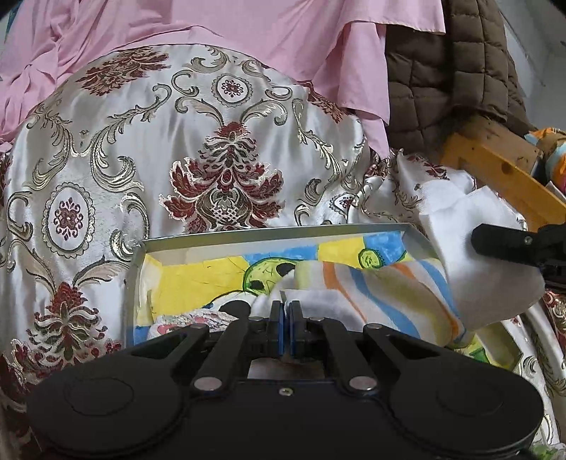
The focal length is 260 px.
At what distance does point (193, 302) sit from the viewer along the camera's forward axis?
0.221 metres

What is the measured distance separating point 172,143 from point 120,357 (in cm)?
28.2

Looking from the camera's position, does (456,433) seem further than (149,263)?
No

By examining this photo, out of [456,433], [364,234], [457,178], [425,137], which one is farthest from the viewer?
[425,137]

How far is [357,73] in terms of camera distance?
1.505 feet

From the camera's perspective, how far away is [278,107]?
352 mm

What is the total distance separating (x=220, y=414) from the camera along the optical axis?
0.049m

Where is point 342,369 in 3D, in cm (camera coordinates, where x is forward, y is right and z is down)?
(6.6, 1.5, 3.4)

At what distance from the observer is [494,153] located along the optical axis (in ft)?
1.357

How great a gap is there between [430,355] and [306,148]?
13.57 inches

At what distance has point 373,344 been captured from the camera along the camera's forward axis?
0.082m

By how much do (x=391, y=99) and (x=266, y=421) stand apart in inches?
25.08

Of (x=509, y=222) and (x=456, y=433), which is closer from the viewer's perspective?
(x=456, y=433)

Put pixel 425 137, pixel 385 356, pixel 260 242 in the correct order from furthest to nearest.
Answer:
1. pixel 425 137
2. pixel 260 242
3. pixel 385 356

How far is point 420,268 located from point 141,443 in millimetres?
219

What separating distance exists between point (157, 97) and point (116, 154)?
0.334 feet

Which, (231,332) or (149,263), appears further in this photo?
(149,263)

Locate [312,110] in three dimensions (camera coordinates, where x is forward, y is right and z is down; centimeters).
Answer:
(38.9, 4.3, -21.8)

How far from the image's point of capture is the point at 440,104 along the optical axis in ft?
1.531

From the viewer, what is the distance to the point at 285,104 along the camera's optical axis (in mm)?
359

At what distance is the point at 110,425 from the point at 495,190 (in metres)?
0.640

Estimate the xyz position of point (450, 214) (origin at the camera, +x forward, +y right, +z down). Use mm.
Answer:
(141, 101, -19)

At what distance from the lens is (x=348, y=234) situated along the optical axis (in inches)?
12.71
